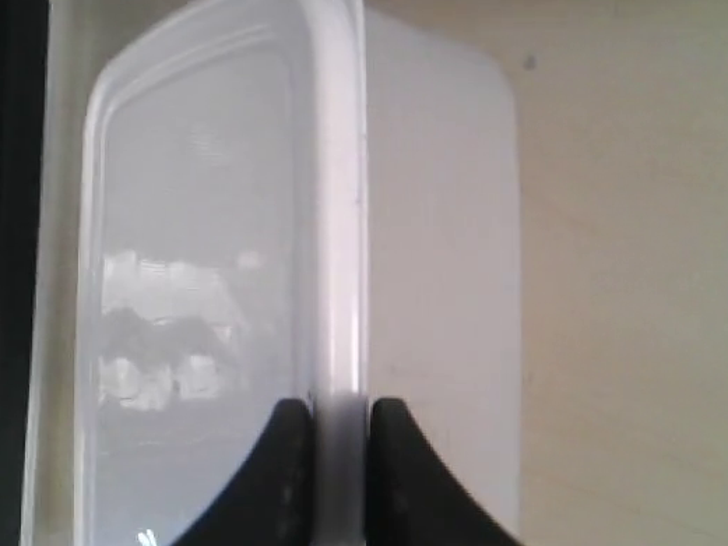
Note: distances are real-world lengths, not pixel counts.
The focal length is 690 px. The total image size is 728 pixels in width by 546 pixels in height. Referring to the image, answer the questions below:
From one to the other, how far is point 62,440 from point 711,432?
1.148 ft

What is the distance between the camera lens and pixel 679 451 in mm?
183

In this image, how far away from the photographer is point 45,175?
402 millimetres

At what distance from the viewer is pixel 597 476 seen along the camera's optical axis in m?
0.20

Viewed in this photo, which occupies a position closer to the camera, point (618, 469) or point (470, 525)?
point (470, 525)

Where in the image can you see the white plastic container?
[197, 239]

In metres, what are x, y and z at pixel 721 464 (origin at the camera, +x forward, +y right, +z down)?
(0.177, 0.089, 0.048)

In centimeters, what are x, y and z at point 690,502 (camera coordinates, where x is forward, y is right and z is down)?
(18.1, 8.3, 5.8)

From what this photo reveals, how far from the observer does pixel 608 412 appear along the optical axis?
7.67 inches

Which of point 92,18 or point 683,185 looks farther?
point 92,18

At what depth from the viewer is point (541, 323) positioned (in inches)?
8.20

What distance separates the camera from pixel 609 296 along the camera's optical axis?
0.640ft

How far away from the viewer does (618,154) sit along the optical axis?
0.637ft

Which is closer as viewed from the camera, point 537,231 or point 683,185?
point 683,185

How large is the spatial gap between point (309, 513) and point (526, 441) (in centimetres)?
12.1

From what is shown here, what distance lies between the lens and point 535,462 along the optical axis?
0.21 m

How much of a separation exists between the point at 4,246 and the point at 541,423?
314 millimetres

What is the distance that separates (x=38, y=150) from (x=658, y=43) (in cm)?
33.7
